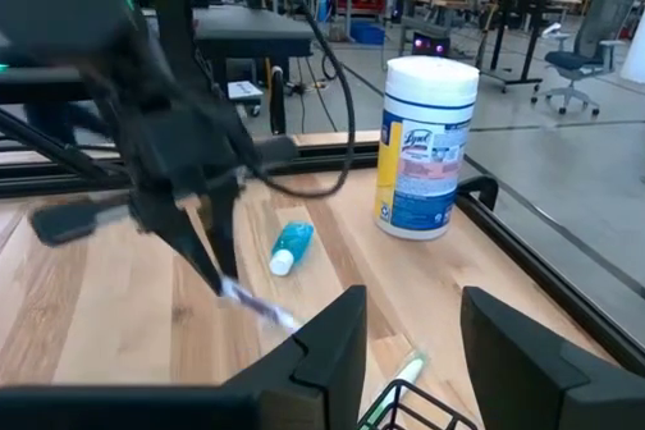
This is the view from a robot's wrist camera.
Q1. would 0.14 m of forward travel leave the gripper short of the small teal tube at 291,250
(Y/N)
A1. Y

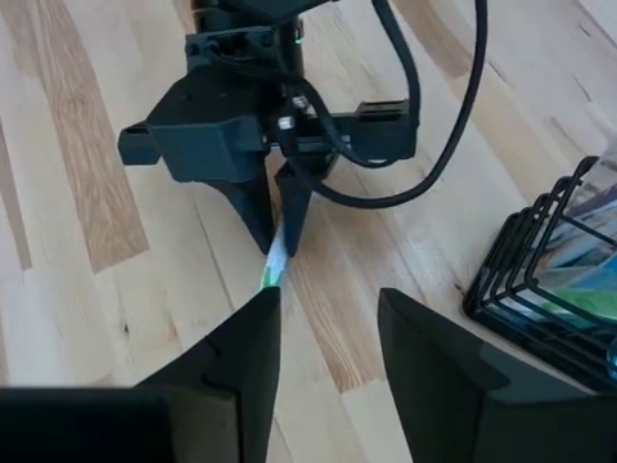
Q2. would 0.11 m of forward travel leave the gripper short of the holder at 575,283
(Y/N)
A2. N

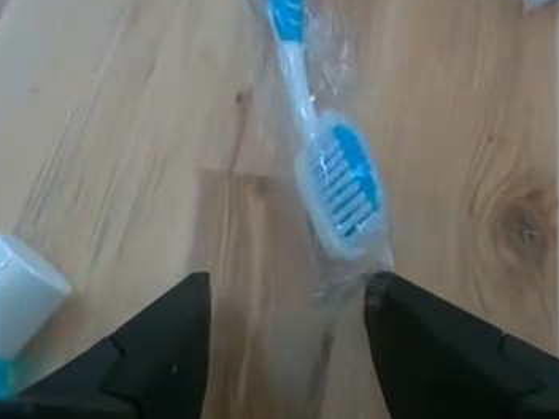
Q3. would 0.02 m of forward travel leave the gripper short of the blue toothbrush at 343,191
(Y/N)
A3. N

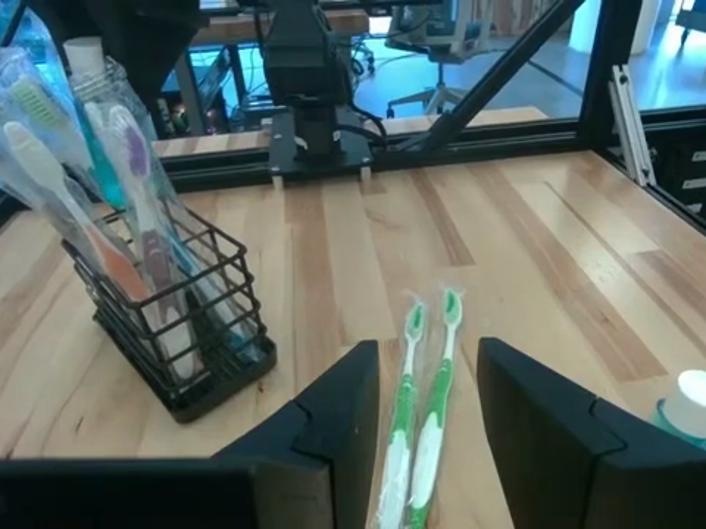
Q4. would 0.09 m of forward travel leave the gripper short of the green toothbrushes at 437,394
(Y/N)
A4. Y

